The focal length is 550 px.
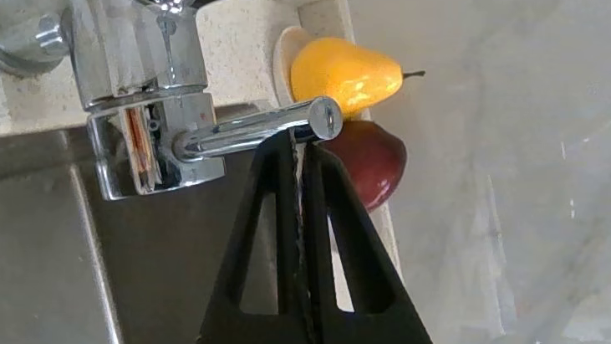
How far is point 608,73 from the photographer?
0.498 m

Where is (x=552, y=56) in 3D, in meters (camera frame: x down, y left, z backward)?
(-0.102, -0.216, -0.511)

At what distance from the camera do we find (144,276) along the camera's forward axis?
1.670 feet

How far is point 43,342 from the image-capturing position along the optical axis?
1.478 feet

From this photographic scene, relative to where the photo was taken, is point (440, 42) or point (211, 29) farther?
point (440, 42)

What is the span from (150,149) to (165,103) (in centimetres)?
1.8

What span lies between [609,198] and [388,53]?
0.236 m

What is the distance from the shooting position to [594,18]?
49.7 cm

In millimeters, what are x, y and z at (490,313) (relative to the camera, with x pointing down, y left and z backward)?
(137, -177, -551)

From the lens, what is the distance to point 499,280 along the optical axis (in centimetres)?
54.5

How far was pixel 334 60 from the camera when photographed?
49.0 centimetres

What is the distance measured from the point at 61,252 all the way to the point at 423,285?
0.355 m

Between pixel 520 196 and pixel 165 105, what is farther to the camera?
pixel 520 196

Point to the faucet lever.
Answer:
(251, 130)

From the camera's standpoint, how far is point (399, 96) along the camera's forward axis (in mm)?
557

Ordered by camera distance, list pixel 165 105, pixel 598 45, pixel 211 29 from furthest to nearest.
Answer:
pixel 598 45 > pixel 211 29 > pixel 165 105

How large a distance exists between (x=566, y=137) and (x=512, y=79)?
69mm

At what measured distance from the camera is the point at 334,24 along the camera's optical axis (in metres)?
0.556
